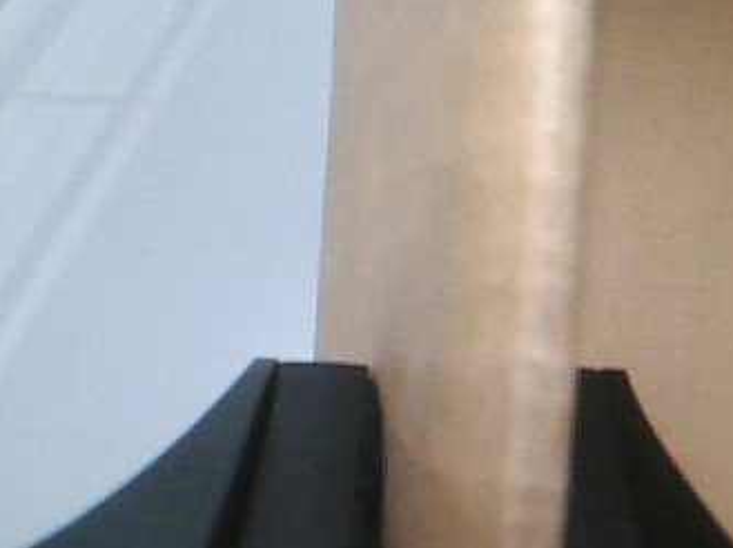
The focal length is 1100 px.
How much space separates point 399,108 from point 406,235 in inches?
0.71

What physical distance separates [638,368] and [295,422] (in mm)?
243

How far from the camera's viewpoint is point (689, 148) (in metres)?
0.338

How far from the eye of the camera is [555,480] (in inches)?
3.13

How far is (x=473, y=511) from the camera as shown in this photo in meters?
0.082

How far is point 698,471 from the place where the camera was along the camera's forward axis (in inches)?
12.79

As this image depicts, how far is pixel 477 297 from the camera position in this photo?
0.085 metres

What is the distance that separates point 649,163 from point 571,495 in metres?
0.266

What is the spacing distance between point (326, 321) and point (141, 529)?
127 millimetres

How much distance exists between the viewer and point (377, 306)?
0.122 meters

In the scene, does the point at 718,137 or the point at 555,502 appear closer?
the point at 555,502

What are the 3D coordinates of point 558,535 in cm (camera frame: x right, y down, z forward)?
(1.4, 1.9, 8.0)

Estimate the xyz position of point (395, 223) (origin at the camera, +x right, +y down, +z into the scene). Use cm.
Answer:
(0.3, -0.5, 11.6)

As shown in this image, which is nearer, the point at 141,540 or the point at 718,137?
the point at 141,540

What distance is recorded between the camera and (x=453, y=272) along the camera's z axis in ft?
0.291

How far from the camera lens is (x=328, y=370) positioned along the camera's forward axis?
111 millimetres

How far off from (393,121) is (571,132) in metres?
0.042

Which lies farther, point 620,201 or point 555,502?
point 620,201

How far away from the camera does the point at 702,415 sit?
329 mm

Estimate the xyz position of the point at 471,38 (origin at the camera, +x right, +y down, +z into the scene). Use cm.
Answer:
(0.9, -2.1, 9.6)

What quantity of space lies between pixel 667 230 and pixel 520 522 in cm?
27.1
